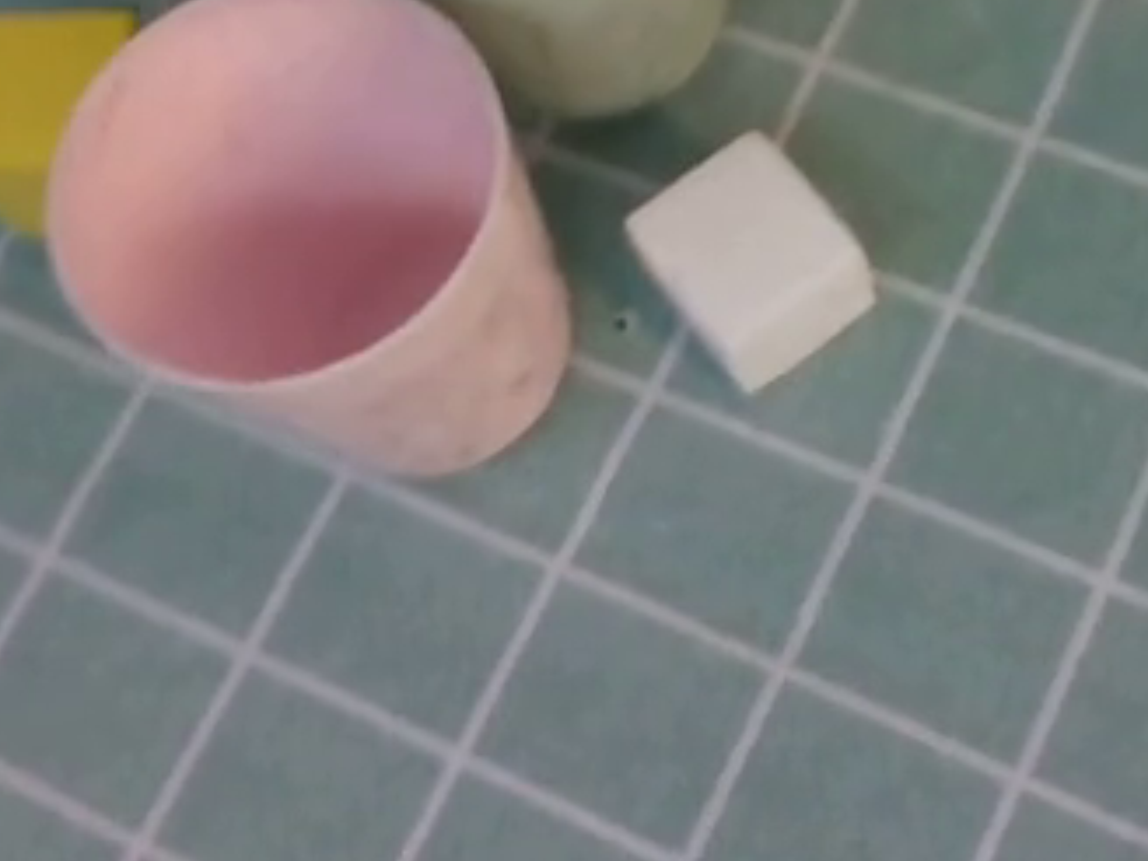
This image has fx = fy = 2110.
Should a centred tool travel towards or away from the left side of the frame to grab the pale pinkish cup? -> towards
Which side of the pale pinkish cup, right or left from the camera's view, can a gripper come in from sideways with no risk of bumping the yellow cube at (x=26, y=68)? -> right
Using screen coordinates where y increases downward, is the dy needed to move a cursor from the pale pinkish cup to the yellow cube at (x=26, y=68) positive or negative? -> negative
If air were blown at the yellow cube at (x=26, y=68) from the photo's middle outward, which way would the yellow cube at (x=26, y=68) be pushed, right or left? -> left
